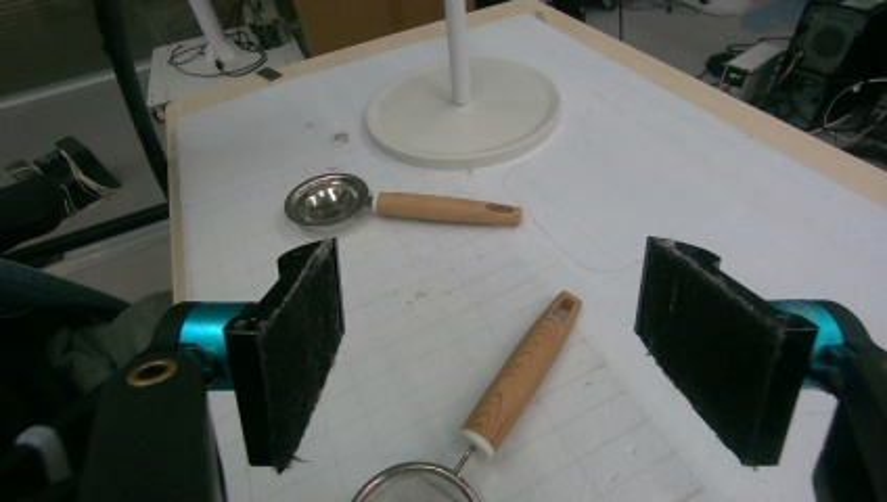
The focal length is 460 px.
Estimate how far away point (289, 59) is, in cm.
195.6
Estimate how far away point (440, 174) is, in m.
0.43
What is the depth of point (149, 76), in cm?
219.2
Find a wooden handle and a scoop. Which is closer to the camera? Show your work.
Wooden handle: pixel (431, 208), depth ≈ 36.9 cm
Scoop: pixel (331, 195), depth ≈ 40.7 cm
Comparison: 36.9 < 40.7
Closer: wooden handle
